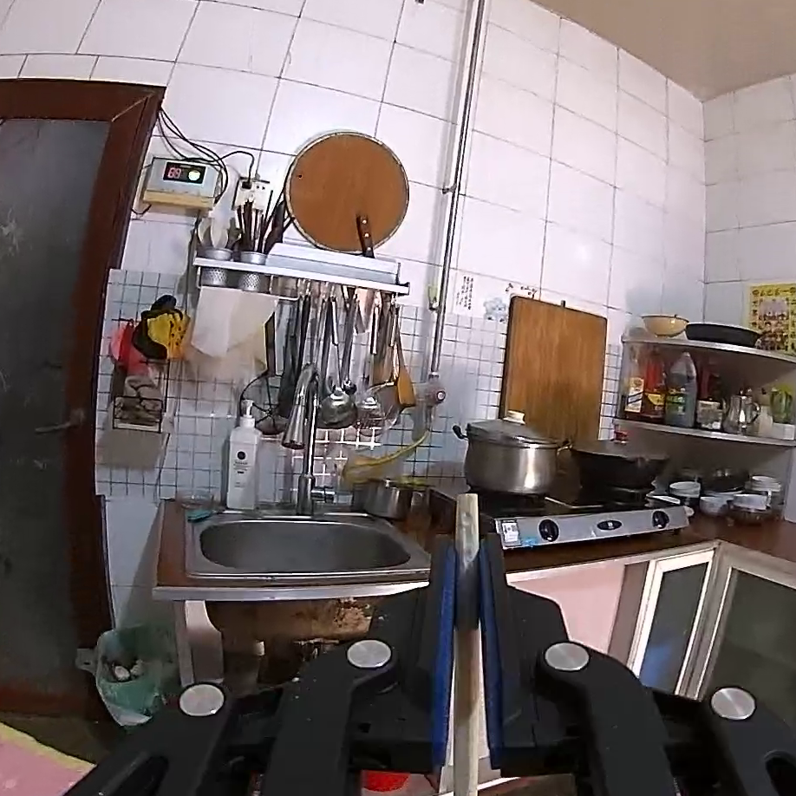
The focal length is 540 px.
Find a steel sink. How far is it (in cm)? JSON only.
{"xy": [302, 550], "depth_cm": 109.9}
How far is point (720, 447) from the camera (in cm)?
206.9
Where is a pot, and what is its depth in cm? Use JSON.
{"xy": [514, 463], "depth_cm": 131.4}
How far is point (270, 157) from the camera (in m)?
1.295
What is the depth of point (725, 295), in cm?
214.6
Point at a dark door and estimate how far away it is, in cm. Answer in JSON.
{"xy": [16, 407], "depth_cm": 104.5}
